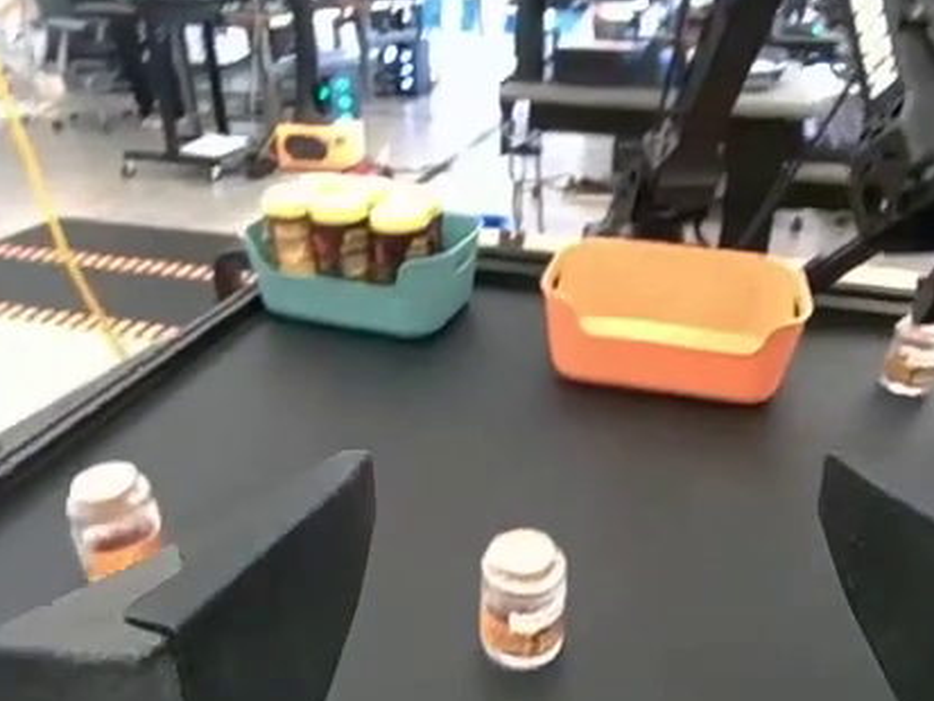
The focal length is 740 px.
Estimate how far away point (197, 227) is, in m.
3.448
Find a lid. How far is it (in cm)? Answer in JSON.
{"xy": [403, 211], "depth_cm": 63.9}
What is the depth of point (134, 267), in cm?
297.8
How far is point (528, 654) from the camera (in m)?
0.346
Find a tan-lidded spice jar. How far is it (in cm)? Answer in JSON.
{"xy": [525, 564], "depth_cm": 33.6}
